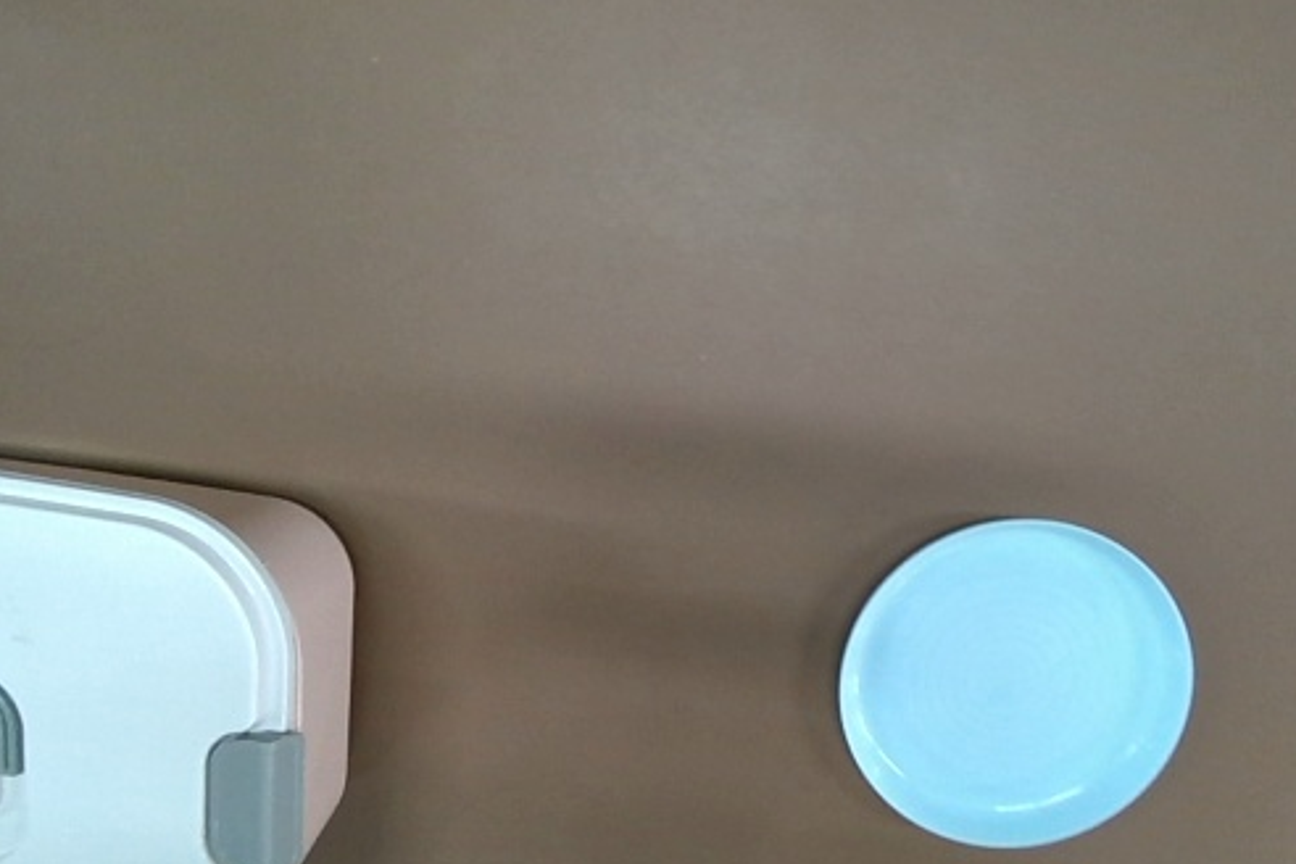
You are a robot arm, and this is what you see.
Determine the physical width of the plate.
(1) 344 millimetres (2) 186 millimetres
(2) 186 millimetres
